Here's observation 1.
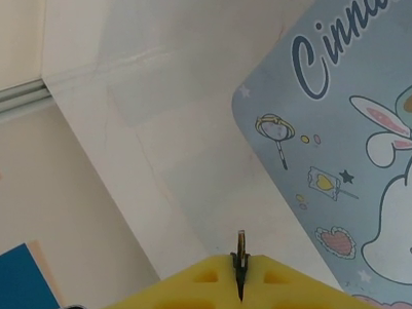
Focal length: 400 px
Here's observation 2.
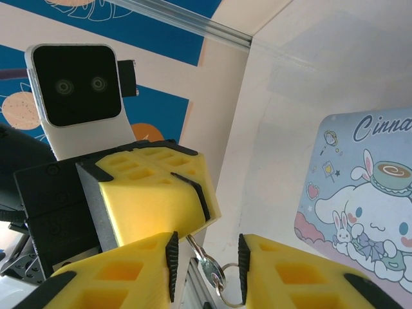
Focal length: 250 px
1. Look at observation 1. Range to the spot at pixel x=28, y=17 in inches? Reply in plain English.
Around 22.6 inches.
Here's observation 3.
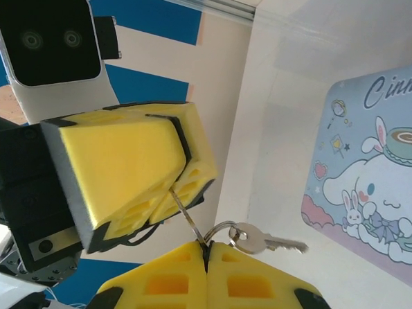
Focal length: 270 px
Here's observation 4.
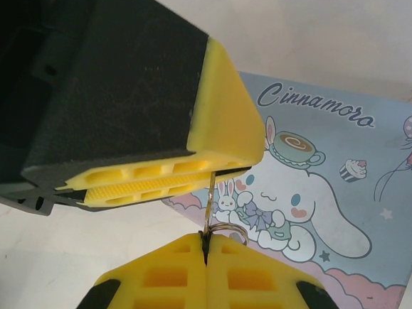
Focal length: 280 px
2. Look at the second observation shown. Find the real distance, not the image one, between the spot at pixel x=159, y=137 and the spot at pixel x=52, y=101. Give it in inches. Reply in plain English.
Roughly 25.6 inches in a straight line.
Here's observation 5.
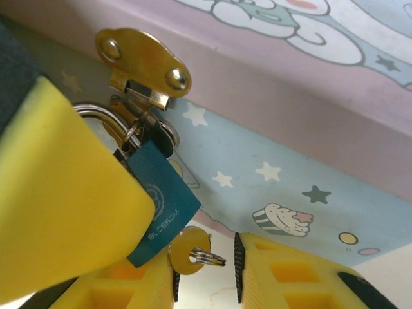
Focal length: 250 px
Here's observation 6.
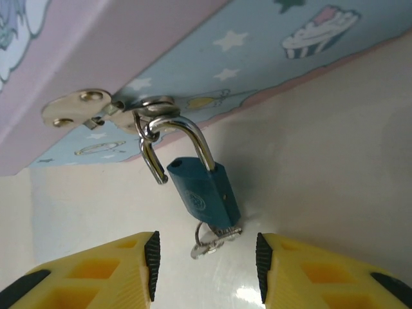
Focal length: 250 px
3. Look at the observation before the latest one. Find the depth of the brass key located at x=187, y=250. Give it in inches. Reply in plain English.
2.9 inches or so.
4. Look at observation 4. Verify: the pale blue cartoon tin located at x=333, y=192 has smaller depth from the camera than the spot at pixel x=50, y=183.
No.
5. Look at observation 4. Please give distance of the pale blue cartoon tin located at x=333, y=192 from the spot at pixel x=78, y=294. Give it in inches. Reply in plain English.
Estimated: 12.4 inches.
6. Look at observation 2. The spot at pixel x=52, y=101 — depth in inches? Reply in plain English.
5.2 inches.
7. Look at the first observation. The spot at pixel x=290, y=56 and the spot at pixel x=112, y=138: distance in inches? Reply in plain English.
My estimate is 16.9 inches.
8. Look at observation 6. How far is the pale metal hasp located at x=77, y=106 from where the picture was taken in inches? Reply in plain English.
It's about 2.6 inches away.
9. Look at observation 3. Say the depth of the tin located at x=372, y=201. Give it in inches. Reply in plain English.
About 7.1 inches from the camera.
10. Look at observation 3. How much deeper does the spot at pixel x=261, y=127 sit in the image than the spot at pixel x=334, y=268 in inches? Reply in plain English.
I'd say 10.1 inches.
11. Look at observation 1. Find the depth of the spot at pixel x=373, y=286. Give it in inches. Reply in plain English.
Estimated at 6.4 inches.
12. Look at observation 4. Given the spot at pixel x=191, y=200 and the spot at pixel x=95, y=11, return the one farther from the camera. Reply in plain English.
It's the spot at pixel x=191, y=200.
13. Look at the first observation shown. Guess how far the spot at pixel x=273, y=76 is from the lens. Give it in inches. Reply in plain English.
I'd say 6.2 inches.
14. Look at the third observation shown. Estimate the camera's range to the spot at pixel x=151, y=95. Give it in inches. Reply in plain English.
It's about 29.9 inches away.
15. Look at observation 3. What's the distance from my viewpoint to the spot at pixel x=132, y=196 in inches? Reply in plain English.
3.2 inches from the camera.
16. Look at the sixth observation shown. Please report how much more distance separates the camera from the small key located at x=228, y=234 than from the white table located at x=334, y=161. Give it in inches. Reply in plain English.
0.9 inches.
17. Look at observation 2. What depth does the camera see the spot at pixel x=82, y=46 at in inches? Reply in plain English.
Around 5.3 inches.
